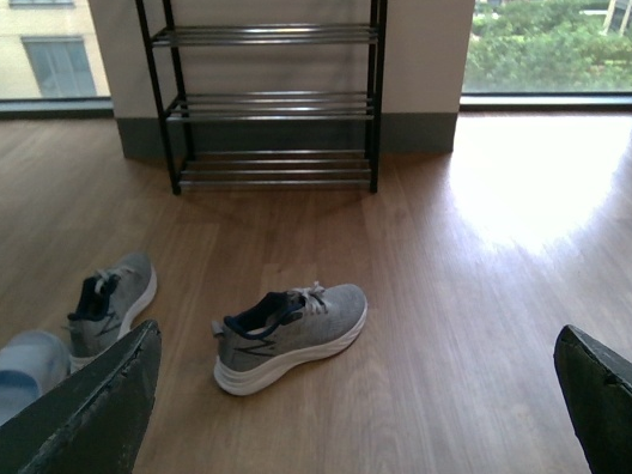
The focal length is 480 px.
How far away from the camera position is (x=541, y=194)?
1.16 m

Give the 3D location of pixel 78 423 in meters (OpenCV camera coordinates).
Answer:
(-0.035, 0.028, 0.071)

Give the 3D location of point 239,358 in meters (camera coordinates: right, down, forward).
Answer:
(-0.105, 0.168, 0.663)

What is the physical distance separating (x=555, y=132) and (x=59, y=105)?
5.381 feet

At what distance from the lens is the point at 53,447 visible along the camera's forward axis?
0.07 meters

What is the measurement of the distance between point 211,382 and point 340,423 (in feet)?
0.66

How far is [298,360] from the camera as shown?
2.280 ft

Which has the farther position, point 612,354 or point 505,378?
point 505,378

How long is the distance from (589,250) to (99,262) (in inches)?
38.53

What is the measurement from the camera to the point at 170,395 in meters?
0.69

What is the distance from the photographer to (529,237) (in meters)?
1.00

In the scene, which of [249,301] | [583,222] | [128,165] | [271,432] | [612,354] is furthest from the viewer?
[128,165]

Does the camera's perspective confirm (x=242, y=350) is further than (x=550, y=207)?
No

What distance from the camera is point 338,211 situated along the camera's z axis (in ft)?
3.64

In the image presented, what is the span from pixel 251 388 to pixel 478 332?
37.3cm

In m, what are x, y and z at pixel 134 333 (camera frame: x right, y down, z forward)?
(-0.034, 0.018, 0.089)

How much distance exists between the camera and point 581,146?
55.00 inches

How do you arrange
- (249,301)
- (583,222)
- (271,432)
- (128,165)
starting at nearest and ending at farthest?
(271,432) → (249,301) → (583,222) → (128,165)

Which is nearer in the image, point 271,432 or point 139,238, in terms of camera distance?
point 271,432

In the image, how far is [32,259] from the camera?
95.3 centimetres

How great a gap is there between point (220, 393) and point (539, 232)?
732 mm

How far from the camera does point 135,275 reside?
765 millimetres

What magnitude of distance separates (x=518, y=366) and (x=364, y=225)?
0.45 meters
